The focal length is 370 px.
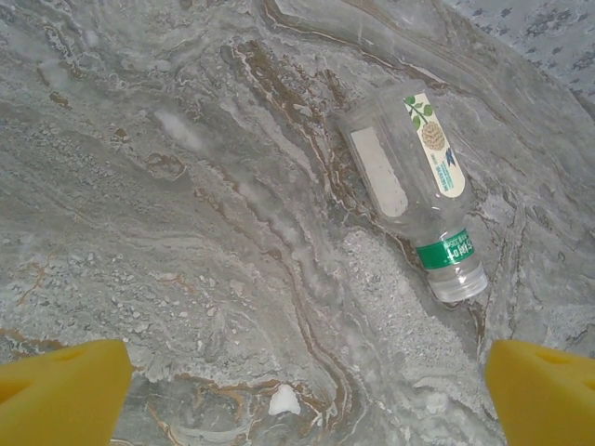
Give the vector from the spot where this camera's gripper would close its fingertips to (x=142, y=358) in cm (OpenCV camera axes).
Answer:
(-8.5, 3.5, 9.7)

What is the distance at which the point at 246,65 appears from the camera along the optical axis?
0.856ft

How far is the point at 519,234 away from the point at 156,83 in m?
0.373

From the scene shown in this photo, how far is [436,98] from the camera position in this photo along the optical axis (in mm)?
364

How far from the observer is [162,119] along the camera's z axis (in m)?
0.222

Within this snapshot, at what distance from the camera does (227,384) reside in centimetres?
20.8

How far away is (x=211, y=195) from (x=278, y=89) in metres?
0.100

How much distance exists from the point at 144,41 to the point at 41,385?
222mm

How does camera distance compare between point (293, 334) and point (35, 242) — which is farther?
point (293, 334)

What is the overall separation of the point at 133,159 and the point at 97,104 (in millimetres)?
36

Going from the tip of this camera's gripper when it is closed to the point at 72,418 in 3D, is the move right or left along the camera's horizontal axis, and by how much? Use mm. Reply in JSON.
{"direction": "left", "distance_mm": 48}

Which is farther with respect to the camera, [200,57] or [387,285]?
[387,285]

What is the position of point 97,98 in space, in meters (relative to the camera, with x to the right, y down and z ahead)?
(-0.117, -0.071, 0.206)

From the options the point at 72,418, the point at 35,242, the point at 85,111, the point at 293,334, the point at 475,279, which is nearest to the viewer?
the point at 72,418

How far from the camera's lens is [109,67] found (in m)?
0.213

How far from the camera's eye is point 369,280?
274mm

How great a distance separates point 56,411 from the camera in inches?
2.68

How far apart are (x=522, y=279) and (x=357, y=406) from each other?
235mm

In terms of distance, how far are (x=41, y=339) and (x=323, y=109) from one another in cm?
23.4

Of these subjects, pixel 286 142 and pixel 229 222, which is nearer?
pixel 229 222

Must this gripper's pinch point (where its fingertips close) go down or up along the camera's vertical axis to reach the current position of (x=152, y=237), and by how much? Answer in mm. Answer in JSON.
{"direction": "up", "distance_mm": 27}

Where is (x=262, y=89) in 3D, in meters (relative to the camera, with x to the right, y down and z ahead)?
(-0.028, -0.097, 0.263)

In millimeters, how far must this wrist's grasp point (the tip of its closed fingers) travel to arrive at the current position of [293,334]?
146

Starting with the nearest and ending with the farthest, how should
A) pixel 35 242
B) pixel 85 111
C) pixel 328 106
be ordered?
pixel 35 242 < pixel 85 111 < pixel 328 106

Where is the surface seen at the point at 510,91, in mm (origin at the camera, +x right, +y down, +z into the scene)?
(257, -163, 444)

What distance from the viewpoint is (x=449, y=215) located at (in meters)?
0.254

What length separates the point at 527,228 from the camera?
39.6 centimetres
